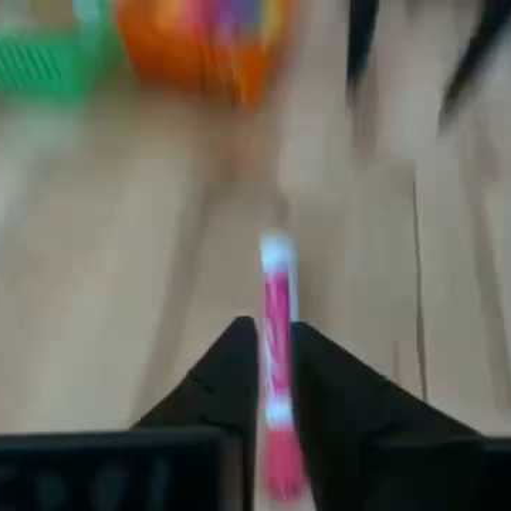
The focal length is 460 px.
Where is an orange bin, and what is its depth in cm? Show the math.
Position in the image: (182, 61)
Opposite edges: (128, 54), (280, 54)
Span in pixels = 280 - 128 = 152 px
True span ~ 11.0 cm
Distance from the camera = focal length * true span / span in pixels = 460 * 11.0 / 152 = 33.3 cm
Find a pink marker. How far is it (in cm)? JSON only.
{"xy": [286, 480], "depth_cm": 18.4}
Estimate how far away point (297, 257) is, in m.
0.244
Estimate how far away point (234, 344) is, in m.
0.089
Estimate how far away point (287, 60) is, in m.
0.337
